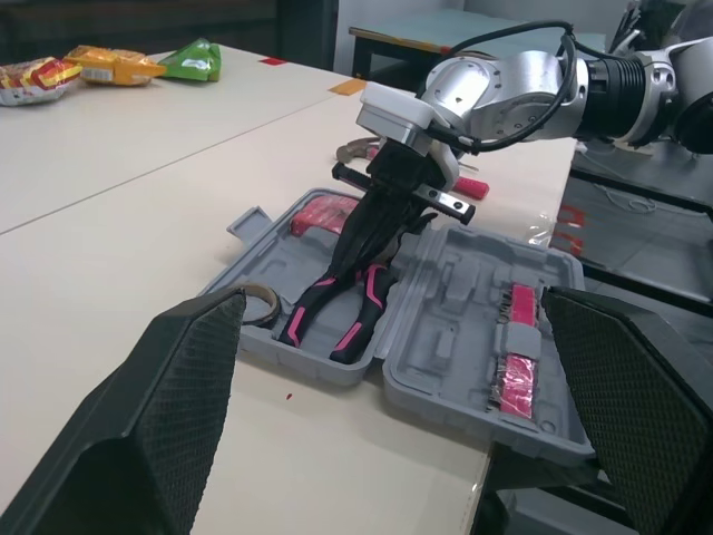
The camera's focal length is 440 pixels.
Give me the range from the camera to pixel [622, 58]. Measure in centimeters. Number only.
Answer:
33.3
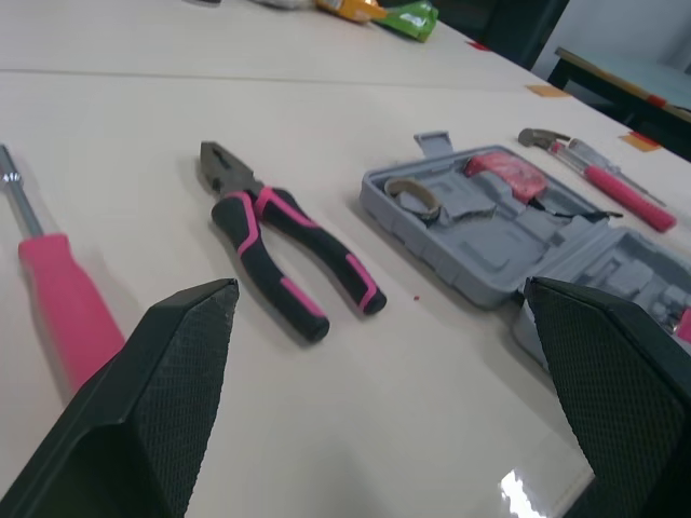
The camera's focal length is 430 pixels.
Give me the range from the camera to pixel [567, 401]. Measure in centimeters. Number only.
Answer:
8.4
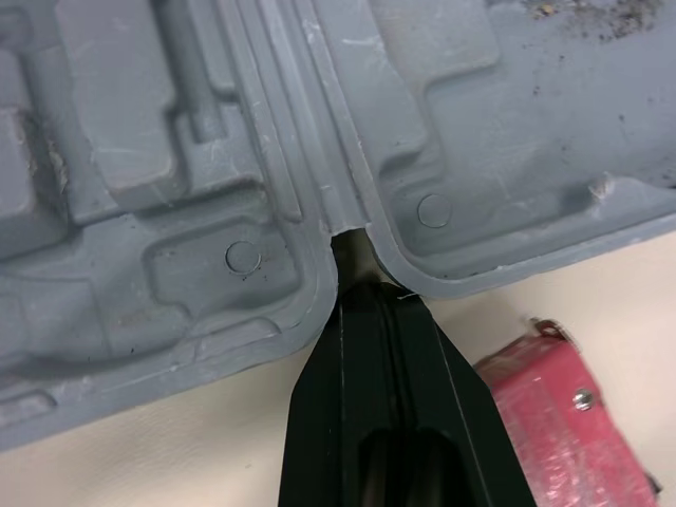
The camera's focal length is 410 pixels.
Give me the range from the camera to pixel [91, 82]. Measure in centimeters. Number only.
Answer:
8.3
